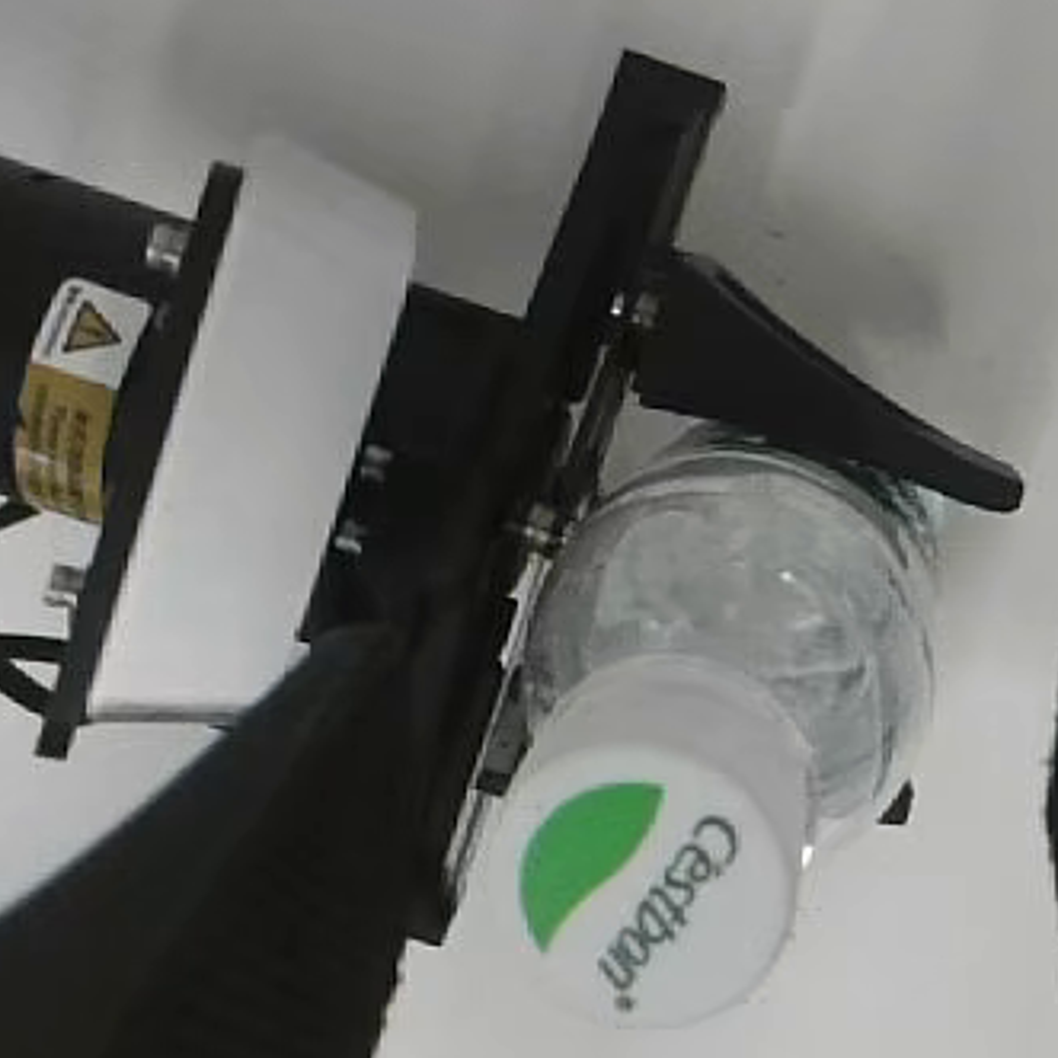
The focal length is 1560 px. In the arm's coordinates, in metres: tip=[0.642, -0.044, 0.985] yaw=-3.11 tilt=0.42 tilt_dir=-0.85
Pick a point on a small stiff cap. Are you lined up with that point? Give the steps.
Small stiff cap: pixel (640, 896)
Spot straight below the gripper: (954, 474)
Error right in the image ≈ -0.014 m
Error up in the image ≈ -0.022 m
Image right, in the arm's axes = (cos(yaw), sin(yaw)) = (cos(-3.11), sin(-3.11)) = (-1.000, -0.032)
Image up, in the arm's axes = (-sin(yaw), cos(yaw)) = (0.032, -1.000)
Move = error right × image right + error up × image up = -0.014 × (-1.000, -0.032) + (-0.022) × (0.032, -1.000) = (0.013, 0.022) m
New position = tip + move = (0.642, -0.044) + (0.013, 0.022) = (0.655, -0.022) m
Distance to move = √(0.013² + 0.022²) = 0.026 m
Lined up (within 0.02 m)? 0.026 ≥ 0.02, so no
